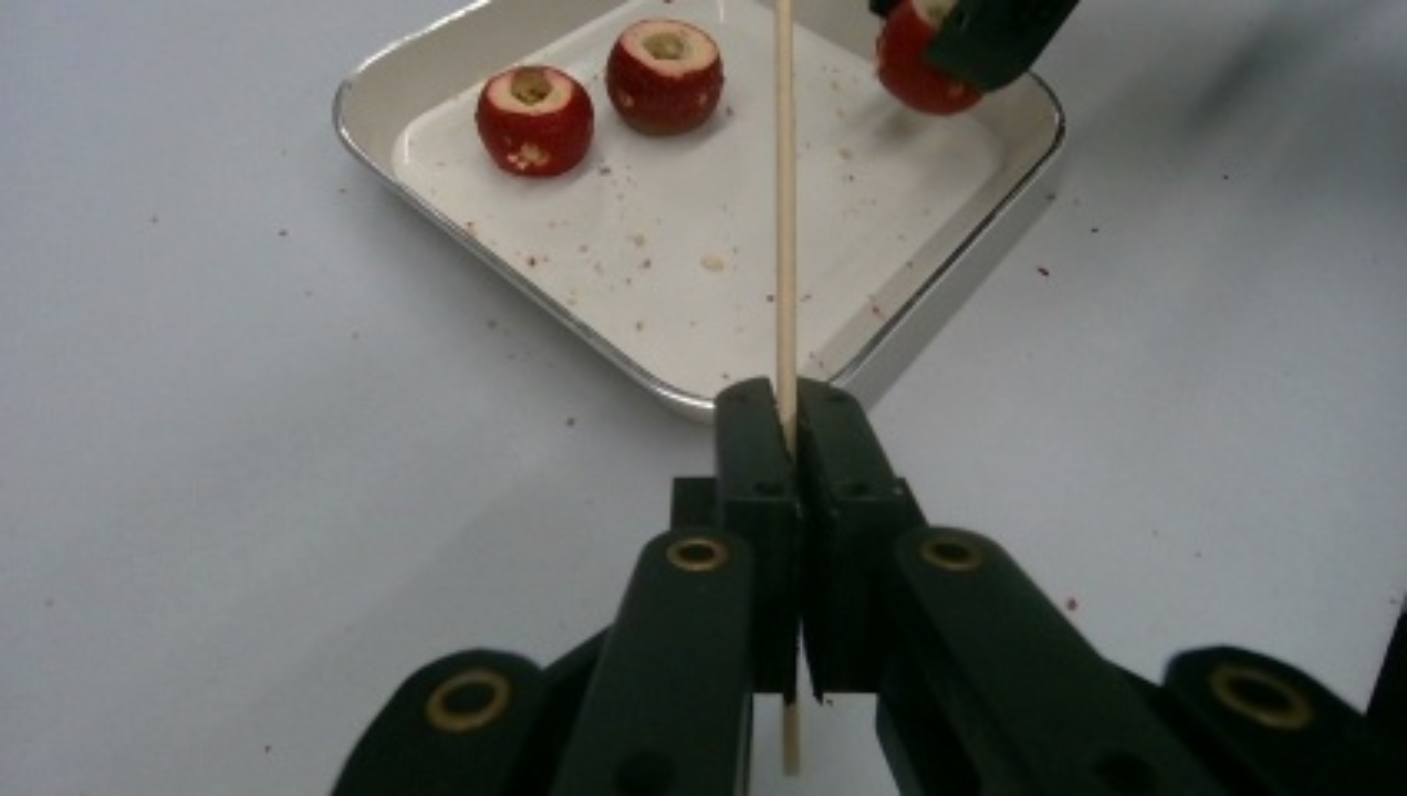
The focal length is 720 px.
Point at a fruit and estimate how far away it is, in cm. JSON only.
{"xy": [535, 114], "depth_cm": 17.5}
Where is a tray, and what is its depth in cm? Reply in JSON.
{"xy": [632, 240], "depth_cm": 18.0}
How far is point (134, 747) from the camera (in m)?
0.119
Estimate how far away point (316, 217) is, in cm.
18.2
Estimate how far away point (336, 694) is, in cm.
12.5
